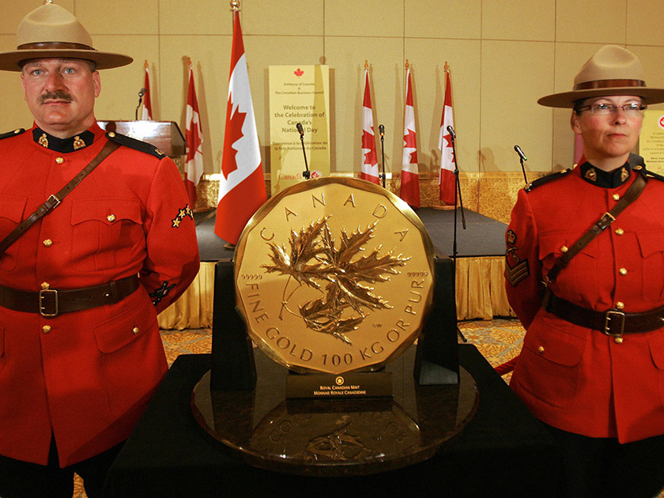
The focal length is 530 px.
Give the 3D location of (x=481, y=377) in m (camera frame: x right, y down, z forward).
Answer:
(0.33, 0.29, 1.19)

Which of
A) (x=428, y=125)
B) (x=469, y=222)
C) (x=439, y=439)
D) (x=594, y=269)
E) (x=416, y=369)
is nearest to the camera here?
(x=439, y=439)

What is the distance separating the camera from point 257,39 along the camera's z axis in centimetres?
637

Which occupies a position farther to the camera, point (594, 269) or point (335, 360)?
point (594, 269)

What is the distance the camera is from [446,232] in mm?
5002

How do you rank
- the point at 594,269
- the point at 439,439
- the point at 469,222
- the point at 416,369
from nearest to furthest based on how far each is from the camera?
1. the point at 439,439
2. the point at 416,369
3. the point at 594,269
4. the point at 469,222

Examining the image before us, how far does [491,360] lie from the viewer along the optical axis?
3368 millimetres

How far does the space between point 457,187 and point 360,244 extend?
9.40ft

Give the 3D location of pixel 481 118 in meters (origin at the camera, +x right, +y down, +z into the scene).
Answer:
(1.91, -1.66, 6.84)

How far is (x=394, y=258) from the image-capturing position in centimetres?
102

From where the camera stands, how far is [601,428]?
51.0 inches

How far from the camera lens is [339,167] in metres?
6.73

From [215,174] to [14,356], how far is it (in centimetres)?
541

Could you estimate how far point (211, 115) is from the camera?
6.46 metres

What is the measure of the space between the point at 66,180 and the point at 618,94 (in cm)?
140

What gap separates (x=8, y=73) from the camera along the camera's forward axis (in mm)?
6028

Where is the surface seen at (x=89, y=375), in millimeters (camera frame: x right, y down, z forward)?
(-595, 311, 1289)

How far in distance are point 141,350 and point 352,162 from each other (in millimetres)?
5569

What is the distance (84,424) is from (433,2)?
6.60 metres

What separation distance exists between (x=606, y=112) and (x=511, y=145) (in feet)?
19.5

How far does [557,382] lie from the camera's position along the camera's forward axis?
1.35 m

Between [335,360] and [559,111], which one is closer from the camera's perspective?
[335,360]

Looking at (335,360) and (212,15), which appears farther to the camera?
(212,15)
